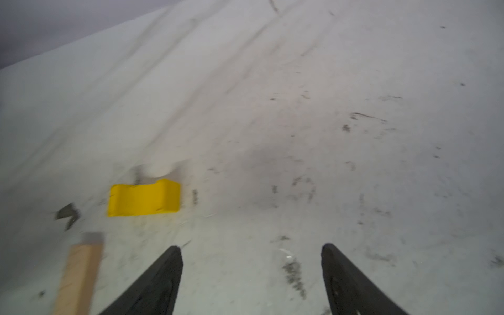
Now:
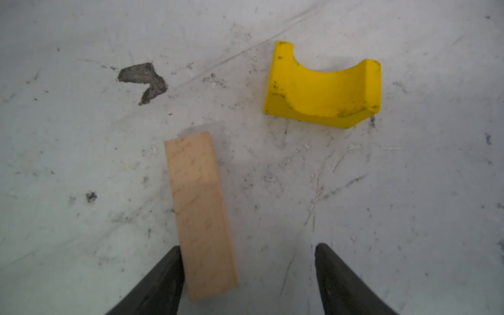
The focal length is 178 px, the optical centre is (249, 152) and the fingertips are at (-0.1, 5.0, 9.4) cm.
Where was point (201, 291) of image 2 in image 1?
out of view
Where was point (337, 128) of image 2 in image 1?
[172, 212]
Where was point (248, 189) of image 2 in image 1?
[121, 268]
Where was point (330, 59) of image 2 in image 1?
[170, 166]
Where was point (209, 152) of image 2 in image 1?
[88, 254]
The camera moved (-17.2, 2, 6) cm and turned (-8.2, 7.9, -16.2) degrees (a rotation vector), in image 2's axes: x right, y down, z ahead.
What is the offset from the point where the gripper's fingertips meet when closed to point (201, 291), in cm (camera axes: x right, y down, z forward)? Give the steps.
In image 1: out of view, so can't triangulate
Estimated depth: about 8.4 cm
Right of the camera: about -2.2 cm
Down from the camera: about 6.2 cm
Offset = (right, down, depth) - fingertips = (-2.2, 6.2, 8.4) - (-0.1, 5.0, 9.4) = (-2.1, 1.2, -1.0) cm
Between the fingers? maybe
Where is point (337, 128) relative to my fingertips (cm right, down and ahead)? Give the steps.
In image 1: (172, 212)
Lens distortion: small
With the camera's turn undone = (172, 212) rotated by (8.2, -7.9, 16.2) degrees = (133, 160)
Disparity in x = 133 - 337 = -204 px
Pixels from centre = 133 - 249 = -116 px
Depth = (focal length * move right - pixels from centre * move ahead) / disparity = (178 * (-17.2) - (-116) * 6) / (-204) = (-3061.6 - (-696)) / (-204) = -2365.6 / (-204) = 11.6 cm
Right of the camera = (x - centre x) * depth / focal length = (337 - 249) * 11.6 / 178 = 5.7 cm
Down from the camera = (y - centre y) * depth / focal length = (128 - 152) * 11.6 / 178 = -1.6 cm
Offset = (right, down, depth) - fingertips = (5.7, -1.6, 11.6) - (-0.1, 5.0, 9.4) = (5.8, -6.6, 2.2) cm
Between the fingers? no
